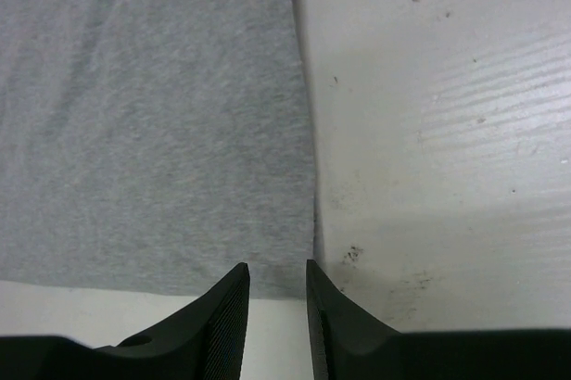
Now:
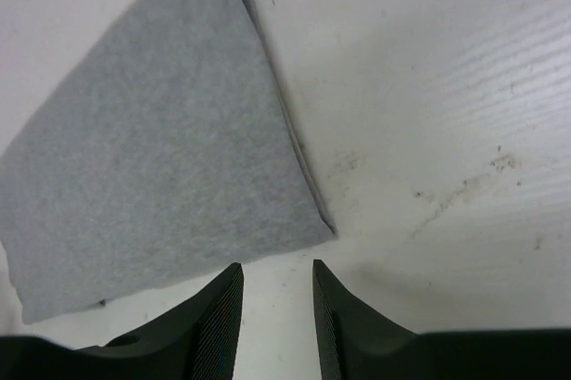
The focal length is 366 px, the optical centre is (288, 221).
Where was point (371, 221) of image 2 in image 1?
hidden
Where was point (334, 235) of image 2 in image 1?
hidden
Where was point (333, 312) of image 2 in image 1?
on the gripper
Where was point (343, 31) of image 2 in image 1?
[426, 130]
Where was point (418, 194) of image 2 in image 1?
hidden
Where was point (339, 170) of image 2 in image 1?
[406, 288]
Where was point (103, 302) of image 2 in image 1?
hidden
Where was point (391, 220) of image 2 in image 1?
hidden
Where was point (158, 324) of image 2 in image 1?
on the gripper
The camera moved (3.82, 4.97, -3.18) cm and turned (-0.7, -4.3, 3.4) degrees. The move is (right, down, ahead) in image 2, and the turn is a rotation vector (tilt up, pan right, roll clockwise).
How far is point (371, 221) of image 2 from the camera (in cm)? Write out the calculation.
In image 1: hidden, so can't triangulate
Depth by eye ~ 17.9 cm
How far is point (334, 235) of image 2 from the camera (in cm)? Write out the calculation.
In image 1: hidden, so can't triangulate
Depth by eye ~ 19.2 cm
